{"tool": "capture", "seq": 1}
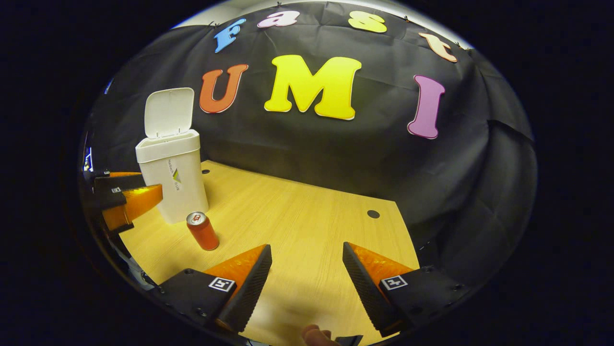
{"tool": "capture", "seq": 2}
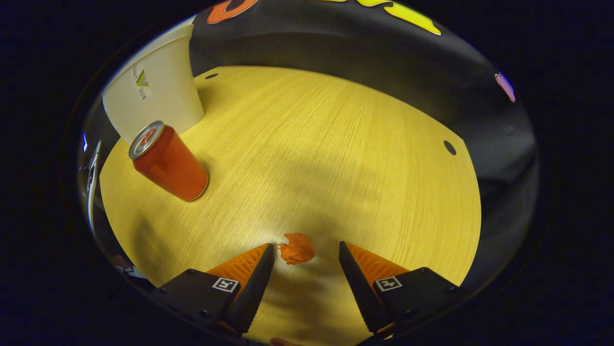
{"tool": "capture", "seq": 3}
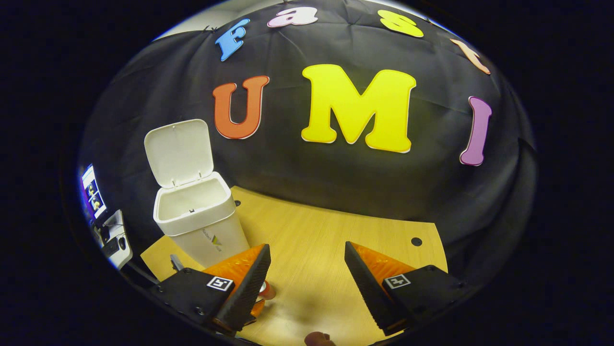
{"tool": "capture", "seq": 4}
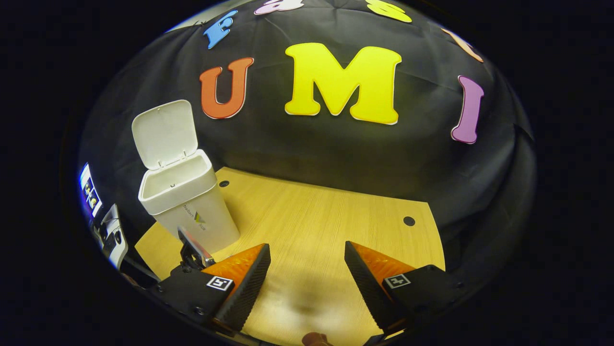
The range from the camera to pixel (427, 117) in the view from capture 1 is 43 cm.
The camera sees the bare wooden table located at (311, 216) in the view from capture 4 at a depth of 51 cm.
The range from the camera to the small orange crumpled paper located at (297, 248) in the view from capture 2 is 14 cm.
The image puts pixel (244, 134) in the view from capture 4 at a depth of 55 cm.
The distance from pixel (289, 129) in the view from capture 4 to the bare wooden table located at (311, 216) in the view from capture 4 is 34 cm.
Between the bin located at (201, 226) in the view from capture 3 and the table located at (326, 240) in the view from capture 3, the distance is 40 cm.
